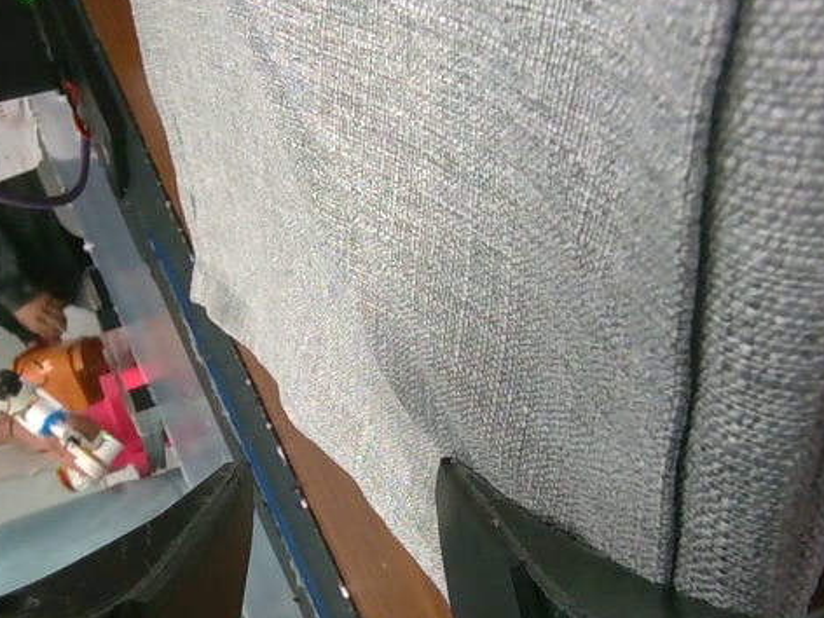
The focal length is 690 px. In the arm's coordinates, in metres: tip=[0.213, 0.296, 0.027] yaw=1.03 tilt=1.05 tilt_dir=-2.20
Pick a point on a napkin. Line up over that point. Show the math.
Napkin: pixel (477, 191)
Going straight down, the gripper lands at: (412, 444)
Offset right in the picture ≈ 0.010 m
Offset up in the picture ≈ 0.068 m
Picture right, in the arm's axes = (cos(yaw), sin(yaw)) = (cos(1.03), sin(1.03)) = (0.515, 0.857)
Picture up, in the arm's axes = (-sin(yaw), cos(yaw)) = (-0.857, 0.515)
Move = offset right × picture right + offset up × picture up = 0.010 × (0.515, 0.857) + 0.068 × (-0.857, 0.515) = (-0.053, 0.044) m
Goal = tip + move = (0.213, 0.296) + (-0.053, 0.044) = (0.160, 0.340) m
Distance to move = √((-0.053)² + 0.044²) = 0.069 m
Lined up to begin with (within 0.02 m)? 0.069 ≥ 0.02, so no
